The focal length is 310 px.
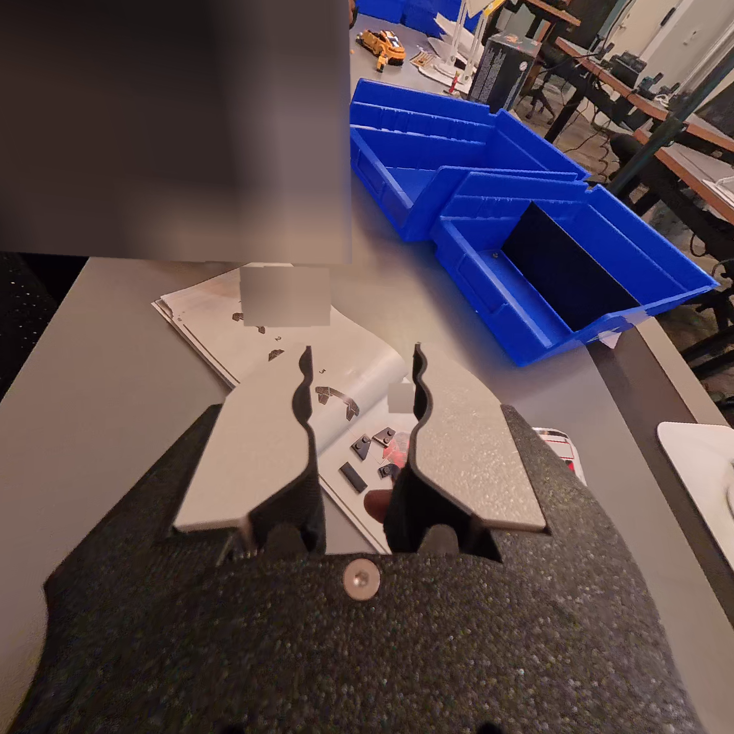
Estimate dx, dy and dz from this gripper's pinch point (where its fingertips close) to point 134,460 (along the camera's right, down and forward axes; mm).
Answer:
(-151, 71, 58)

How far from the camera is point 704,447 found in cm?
36.9

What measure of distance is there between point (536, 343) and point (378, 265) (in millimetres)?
198

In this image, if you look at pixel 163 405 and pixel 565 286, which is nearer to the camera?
pixel 163 405

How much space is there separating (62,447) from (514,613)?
26.2 centimetres

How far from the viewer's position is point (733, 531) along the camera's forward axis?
1.030 ft

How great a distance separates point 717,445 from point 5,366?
704mm

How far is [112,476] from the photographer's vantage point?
0.195 metres

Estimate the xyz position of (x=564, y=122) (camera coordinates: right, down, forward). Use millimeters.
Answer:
(1532, -1900, 2389)

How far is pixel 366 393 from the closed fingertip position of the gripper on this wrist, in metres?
0.117

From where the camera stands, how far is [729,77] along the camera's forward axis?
139.13 inches

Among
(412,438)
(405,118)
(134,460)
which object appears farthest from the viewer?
(405,118)

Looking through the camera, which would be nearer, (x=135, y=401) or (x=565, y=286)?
(x=135, y=401)

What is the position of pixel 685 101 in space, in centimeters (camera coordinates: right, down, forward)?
(52.7, -44.0, 51.0)

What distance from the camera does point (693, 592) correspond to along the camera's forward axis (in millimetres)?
270

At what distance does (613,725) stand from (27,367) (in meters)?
0.319

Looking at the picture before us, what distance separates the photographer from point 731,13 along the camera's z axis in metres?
3.444

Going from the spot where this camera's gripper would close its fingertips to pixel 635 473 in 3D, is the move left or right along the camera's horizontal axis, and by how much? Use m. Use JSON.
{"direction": "right", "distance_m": 0.283}

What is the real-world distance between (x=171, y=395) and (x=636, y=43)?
6658 millimetres

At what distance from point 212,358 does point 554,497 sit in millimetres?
250

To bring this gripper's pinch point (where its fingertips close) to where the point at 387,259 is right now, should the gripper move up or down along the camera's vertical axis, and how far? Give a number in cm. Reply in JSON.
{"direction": "up", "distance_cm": 12.7}

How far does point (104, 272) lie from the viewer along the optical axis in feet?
0.875

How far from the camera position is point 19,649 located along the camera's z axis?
0.490 ft

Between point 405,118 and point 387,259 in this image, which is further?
point 405,118

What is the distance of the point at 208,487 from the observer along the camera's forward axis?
68mm

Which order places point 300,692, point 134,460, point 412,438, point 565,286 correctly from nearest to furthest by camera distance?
point 300,692, point 412,438, point 134,460, point 565,286

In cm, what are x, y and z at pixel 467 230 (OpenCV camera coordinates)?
(13.1, -17.8, 40.1)
